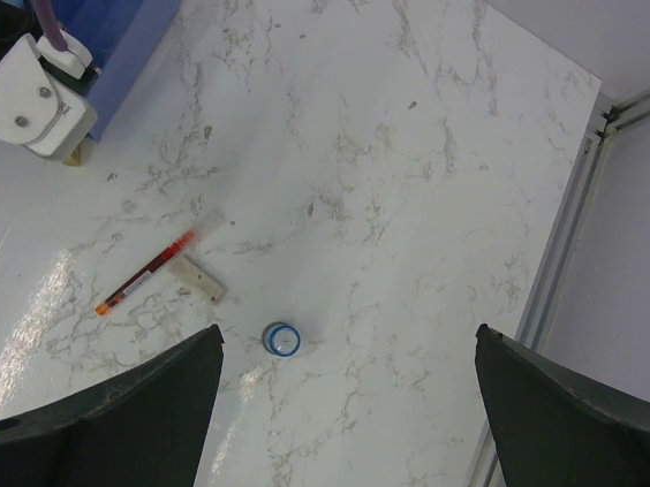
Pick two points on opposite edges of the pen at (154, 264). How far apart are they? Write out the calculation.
True size ≈ 11.3 cm
Edges: (98, 312), (194, 231)
Size in the image = sqrt((194 - 98)^2 + (312 - 231)^2) = 126 px
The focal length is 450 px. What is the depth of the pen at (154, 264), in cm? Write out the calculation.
Distance = focal length * true size / size in the image = 450 * 11.3 / 126 = 40.4 cm
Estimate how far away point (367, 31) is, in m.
0.510
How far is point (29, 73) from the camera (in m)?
0.236
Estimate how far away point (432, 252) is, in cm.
50.8
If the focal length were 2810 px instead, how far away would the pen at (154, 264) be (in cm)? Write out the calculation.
Distance = focal length * true size / size in the image = 2810 * 11.3 / 126 = 252.0 cm
